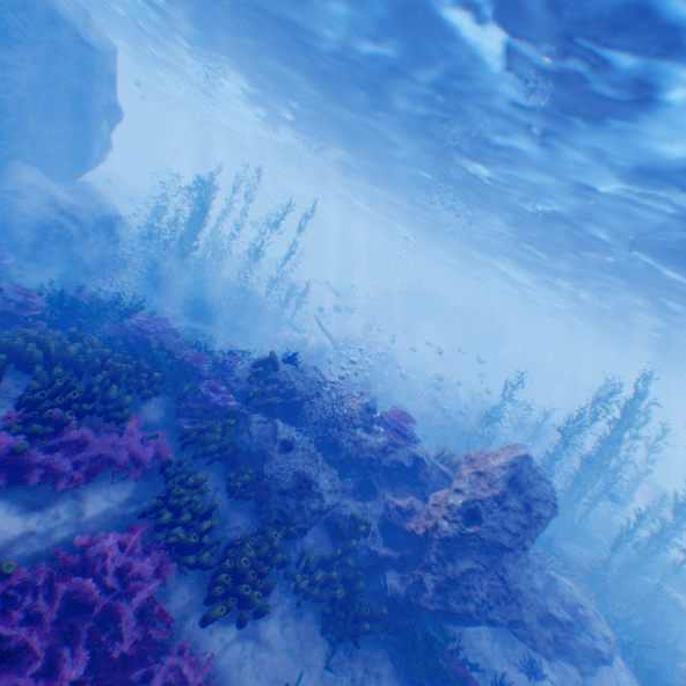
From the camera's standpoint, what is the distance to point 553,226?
17.9 metres

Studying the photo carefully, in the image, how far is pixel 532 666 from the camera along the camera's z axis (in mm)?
7891

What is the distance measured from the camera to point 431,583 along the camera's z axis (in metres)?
7.35

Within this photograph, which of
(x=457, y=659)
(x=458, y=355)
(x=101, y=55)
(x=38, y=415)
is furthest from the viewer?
(x=458, y=355)

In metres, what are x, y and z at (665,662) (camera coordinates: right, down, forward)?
(11.04, 10.93, 12.14)

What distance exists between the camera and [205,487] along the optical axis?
7066 mm

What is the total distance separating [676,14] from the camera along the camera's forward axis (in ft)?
20.9

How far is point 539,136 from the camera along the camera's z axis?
1175 centimetres

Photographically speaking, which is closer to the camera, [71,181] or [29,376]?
[29,376]

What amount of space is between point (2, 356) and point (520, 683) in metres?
11.8

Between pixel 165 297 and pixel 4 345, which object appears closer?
pixel 4 345

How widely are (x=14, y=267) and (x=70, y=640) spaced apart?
14.4 metres

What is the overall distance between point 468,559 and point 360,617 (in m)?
2.40

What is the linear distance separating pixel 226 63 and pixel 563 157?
19.2 metres

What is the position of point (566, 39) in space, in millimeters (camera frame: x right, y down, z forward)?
(4804, -6499, 8035)

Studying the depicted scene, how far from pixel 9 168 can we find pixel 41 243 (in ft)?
10.3

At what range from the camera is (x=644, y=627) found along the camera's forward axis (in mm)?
12536

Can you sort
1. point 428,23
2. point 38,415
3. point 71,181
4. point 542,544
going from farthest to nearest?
point 71,181, point 542,544, point 428,23, point 38,415

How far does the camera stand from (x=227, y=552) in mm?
6403

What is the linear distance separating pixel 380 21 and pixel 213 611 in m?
14.6

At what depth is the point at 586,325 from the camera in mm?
36568

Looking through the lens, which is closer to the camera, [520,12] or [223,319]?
[520,12]

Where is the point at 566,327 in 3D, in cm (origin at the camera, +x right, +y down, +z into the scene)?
(2753, -186, 4513)
